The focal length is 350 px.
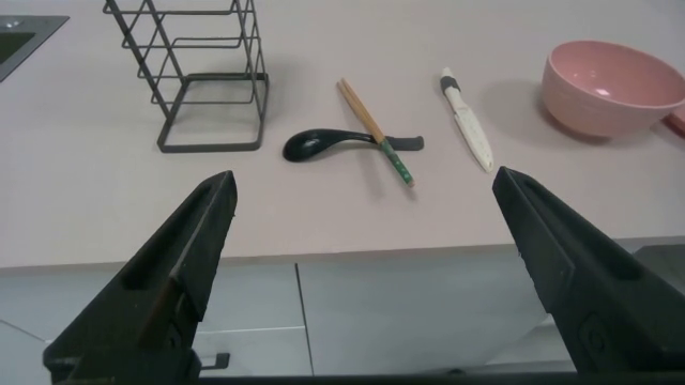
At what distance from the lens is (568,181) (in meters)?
0.389

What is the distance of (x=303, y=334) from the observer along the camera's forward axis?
53.1 centimetres

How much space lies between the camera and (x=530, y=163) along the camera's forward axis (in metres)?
0.405

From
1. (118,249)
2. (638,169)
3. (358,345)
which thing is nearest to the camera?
(118,249)

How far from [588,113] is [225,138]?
0.415m

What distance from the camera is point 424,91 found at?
19.50 inches

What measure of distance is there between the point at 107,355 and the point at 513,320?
622mm

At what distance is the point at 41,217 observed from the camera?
327 millimetres

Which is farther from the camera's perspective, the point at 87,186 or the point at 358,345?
the point at 358,345

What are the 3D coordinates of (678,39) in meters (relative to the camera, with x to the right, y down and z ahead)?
(0.663, -0.311, 0.681)

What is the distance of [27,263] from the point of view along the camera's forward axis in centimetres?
29.7

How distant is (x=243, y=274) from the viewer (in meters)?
0.352

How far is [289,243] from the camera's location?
0.317 meters

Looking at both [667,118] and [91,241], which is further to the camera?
[667,118]

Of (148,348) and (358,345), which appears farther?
(358,345)

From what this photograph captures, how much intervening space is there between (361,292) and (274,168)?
0.581 feet

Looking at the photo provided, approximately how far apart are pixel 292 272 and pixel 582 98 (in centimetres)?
36.8

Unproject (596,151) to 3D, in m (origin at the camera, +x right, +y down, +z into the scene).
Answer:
(0.317, -0.057, 0.428)

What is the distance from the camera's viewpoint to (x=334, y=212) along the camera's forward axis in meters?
0.342

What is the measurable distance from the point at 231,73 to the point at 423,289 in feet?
1.273

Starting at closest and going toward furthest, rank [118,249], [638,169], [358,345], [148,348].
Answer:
1. [148,348]
2. [118,249]
3. [638,169]
4. [358,345]

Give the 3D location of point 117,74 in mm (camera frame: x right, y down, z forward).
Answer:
(-319, -175, 493)

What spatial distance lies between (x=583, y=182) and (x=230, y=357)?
23.56 inches
